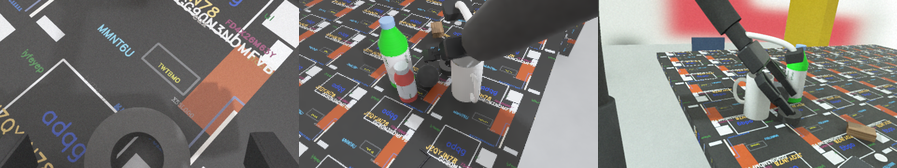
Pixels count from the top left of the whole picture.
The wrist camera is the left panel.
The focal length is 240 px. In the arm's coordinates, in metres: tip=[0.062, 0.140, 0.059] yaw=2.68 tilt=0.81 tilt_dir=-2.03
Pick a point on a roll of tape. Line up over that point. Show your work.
Roll of tape: at (127, 129)
Going straight down, the gripper lands at: (146, 155)
Error right in the picture ≈ -0.011 m
Error up in the picture ≈ 0.015 m
Picture right, in the arm's axes = (cos(yaw), sin(yaw)) = (cos(2.68), sin(2.68)) = (-0.895, 0.445)
Picture up, in the arm's axes = (-sin(yaw), cos(yaw)) = (-0.445, -0.895)
Move = error right · picture right + error up · picture up = -0.011 · (-0.895, 0.445) + 0.015 · (-0.445, -0.895) = (0.003, -0.018) m
New position = tip + move = (0.062, 0.140) + (0.003, -0.018) = (0.065, 0.122) m
Distance to move = √(0.003² + (-0.018)²) = 0.018 m
Lined up before moving (within 0.02 m)? 0.018 < 0.02, so yes
